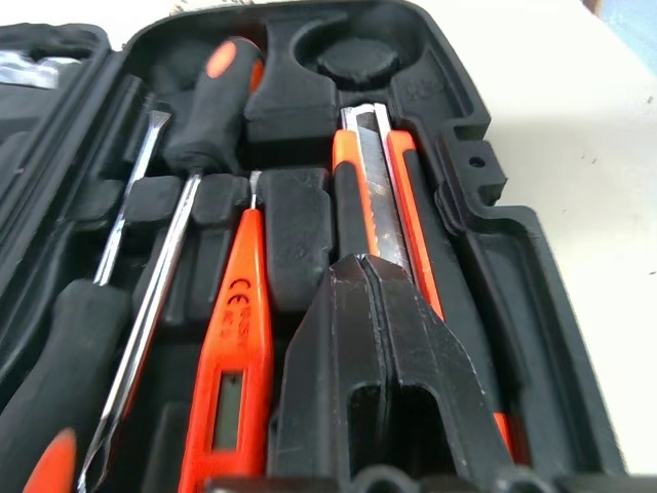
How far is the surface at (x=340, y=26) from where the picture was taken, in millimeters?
roughly 186 mm

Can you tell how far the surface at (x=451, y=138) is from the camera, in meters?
roughly 0.127 m

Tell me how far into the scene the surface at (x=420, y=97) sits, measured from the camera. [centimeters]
roughly 14.7 cm

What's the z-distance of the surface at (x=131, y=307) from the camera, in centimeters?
roughly 10.9 cm

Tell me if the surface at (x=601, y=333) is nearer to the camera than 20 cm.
yes

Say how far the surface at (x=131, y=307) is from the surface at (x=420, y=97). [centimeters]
roughly 11.8 cm

